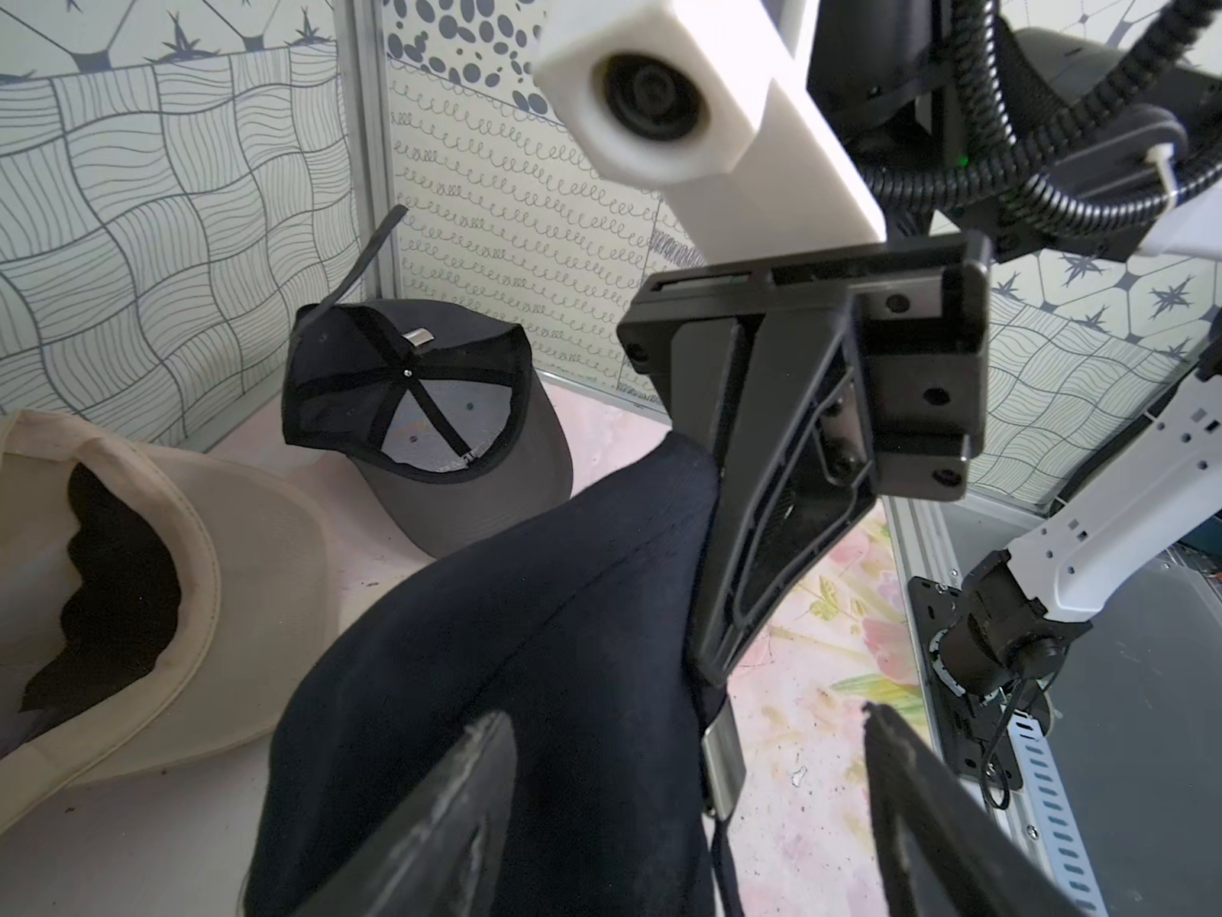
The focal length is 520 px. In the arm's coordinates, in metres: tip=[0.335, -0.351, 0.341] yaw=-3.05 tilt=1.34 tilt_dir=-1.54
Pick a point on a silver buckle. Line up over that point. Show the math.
Silver buckle: at (725, 772)
Where the gripper would land: (679, 752)
Offset right in the picture ≈ 0.015 m
Offset up in the picture ≈ 0.005 m, after correcting for the viewing angle (in raw pixels, the point is below the landing spot)
Picture right, in the arm's axes = (cos(yaw), sin(yaw)) = (cos(-3.05), sin(-3.05)) = (-0.996, -0.091)
Picture up, in the arm's axes = (-sin(yaw), cos(yaw)) = (0.091, -0.996)
Move = offset right × picture right + offset up × picture up = 0.015 × (-0.996, -0.091) + 0.005 × (0.091, -0.996) = (-0.014, -0.006) m
Goal = tip + move = (0.335, -0.351) + (-0.014, -0.006) = (0.321, -0.357) m
Distance to move = √((-0.014)² + (-0.006)²) = 0.015 m
Lined up already (within 0.02 m)? 0.015 < 0.02, so yes
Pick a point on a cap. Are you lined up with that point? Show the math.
Cap: at (150, 609)
Where the gripper would land: (679, 752)
Offset right in the picture ≈ -0.294 m
Offset up in the picture ≈ 0.152 m
Picture right, in the arm's axes = (cos(yaw), sin(yaw)) = (cos(-3.05), sin(-3.05)) = (-0.996, -0.091)
Picture up, in the arm's axes = (-sin(yaw), cos(yaw)) = (0.091, -0.996)
Move = offset right × picture right + offset up × picture up = -0.294 × (-0.996, -0.091) + 0.152 × (0.091, -0.996) = (0.307, -0.125) m
Goal = tip + move = (0.335, -0.351) + (0.307, -0.125) = (0.642, -0.476) m
Distance to move = √(0.307² + (-0.125)²) = 0.331 m
Lined up (within 0.02 m)? 0.331 ≥ 0.02, so no
